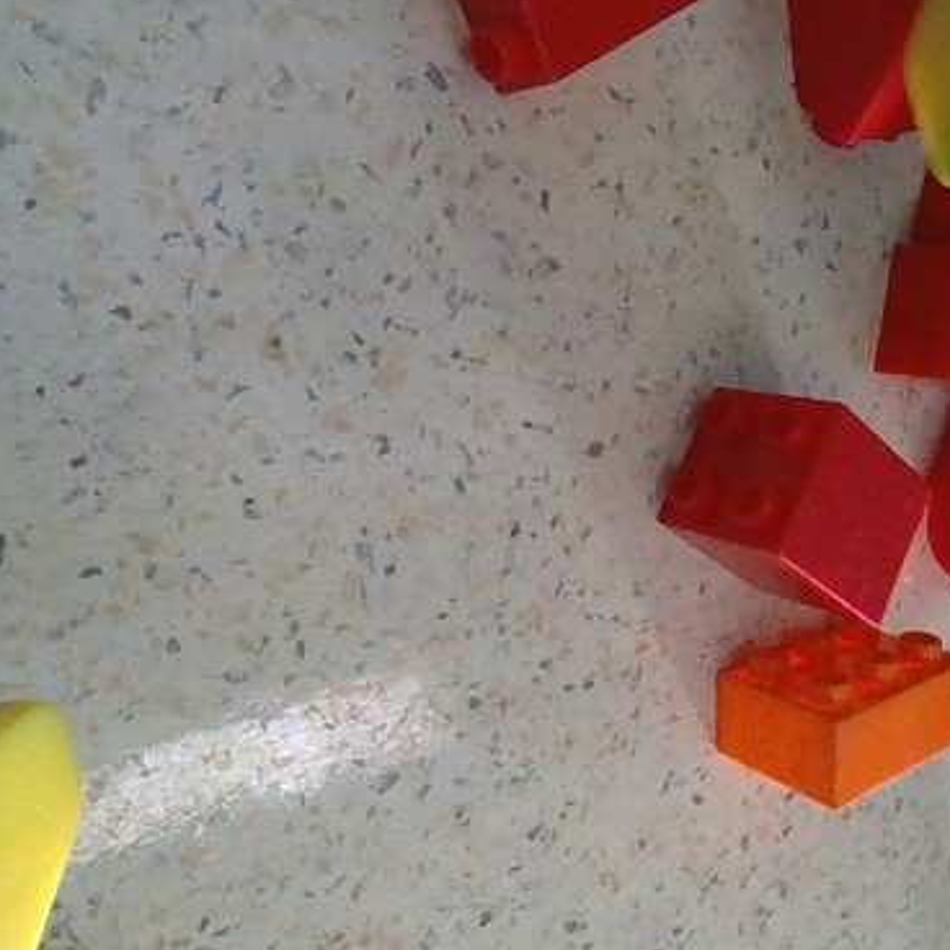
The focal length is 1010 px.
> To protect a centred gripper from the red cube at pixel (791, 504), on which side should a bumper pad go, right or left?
Right.
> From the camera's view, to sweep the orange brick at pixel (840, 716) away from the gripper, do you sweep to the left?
No.
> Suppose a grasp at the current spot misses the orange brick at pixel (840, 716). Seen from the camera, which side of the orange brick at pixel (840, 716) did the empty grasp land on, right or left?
Left.
